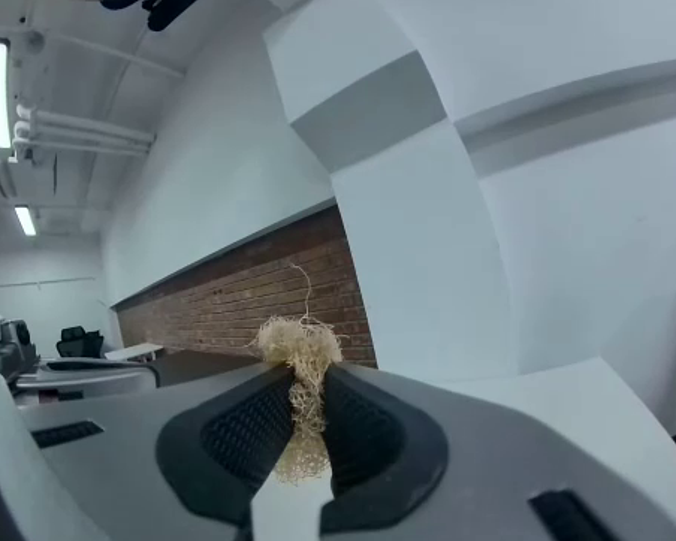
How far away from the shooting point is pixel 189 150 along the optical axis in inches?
46.88

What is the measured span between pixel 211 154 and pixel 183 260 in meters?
0.732

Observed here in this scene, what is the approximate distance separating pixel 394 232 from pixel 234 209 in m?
0.805

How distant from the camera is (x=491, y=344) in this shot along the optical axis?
1.779 ft

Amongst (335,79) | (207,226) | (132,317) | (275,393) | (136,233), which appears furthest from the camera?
(132,317)

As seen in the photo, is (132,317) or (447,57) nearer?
(447,57)

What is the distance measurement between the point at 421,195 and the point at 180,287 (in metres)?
1.896

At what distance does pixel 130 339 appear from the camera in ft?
9.083

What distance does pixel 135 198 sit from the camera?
5.870ft

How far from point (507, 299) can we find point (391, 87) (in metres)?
0.617

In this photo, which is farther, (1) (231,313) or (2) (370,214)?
(1) (231,313)

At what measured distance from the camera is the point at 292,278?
1.068 m

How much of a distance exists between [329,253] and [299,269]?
0.590 feet

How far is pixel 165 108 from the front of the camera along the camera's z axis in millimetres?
1387

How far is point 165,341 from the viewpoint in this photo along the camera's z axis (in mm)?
1936

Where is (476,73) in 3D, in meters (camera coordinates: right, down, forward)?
(0.433, -0.568, 0.482)

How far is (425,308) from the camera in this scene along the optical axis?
0.618 meters

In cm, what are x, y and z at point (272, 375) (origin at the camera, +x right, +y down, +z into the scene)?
(-2.6, 4.5, 8.9)

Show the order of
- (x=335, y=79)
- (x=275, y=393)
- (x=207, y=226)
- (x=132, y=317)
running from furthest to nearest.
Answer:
(x=132, y=317) → (x=207, y=226) → (x=335, y=79) → (x=275, y=393)

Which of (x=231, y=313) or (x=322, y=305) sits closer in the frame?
(x=322, y=305)

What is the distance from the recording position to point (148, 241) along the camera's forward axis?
1.620 meters

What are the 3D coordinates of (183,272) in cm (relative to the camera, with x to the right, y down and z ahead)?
(-123.6, 3.7, 156.5)

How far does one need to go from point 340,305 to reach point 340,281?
10.4cm
